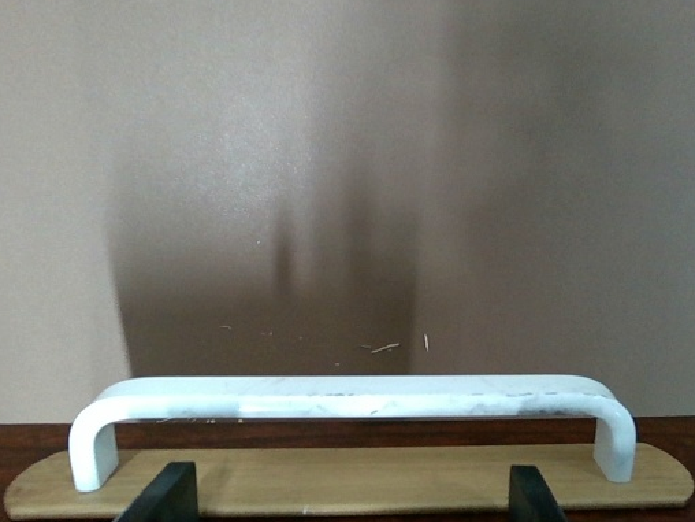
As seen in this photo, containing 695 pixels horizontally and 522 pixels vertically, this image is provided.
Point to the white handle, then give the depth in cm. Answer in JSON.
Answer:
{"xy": [355, 398], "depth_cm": 15.4}

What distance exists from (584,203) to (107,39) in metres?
0.257

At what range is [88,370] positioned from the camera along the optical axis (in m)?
0.323

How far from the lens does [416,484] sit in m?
0.164

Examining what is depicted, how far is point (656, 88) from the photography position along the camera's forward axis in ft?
0.859

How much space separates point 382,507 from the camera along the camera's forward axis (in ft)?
0.513

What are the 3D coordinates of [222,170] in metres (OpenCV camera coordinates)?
(-0.065, -0.047, 0.284)

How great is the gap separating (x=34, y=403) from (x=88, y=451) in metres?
0.204

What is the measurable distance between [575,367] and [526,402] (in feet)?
0.598

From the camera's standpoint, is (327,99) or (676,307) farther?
(676,307)

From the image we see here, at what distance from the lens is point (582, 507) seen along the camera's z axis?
15.5cm

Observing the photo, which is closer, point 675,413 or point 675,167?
point 675,167

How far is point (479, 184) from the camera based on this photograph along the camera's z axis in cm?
28.1

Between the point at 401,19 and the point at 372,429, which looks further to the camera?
the point at 401,19

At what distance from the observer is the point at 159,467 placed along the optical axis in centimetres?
17.6

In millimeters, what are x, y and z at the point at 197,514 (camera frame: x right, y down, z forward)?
(-44, 74, 156)

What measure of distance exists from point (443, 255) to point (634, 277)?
4.39 inches

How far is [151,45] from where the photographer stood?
26.7cm
